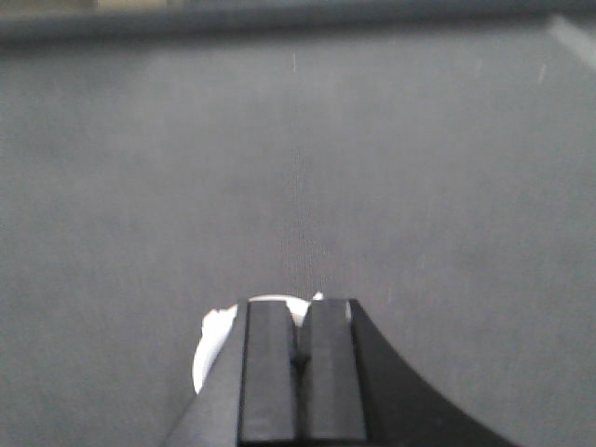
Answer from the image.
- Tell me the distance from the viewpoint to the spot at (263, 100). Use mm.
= 738
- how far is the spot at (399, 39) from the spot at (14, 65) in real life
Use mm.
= 742
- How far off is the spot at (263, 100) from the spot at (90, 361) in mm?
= 467
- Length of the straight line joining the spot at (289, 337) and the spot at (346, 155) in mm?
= 531
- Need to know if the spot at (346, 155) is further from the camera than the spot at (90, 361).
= yes
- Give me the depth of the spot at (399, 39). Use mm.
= 862
